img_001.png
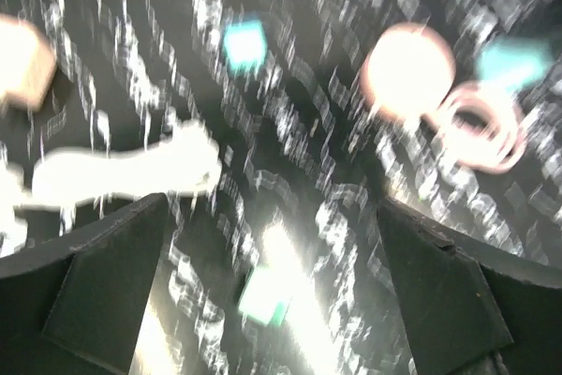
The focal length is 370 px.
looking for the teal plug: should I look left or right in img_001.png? right
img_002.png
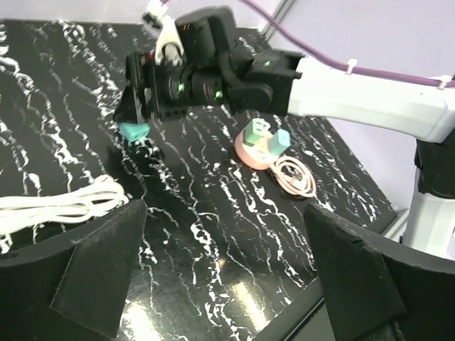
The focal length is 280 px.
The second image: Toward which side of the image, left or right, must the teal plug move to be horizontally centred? right
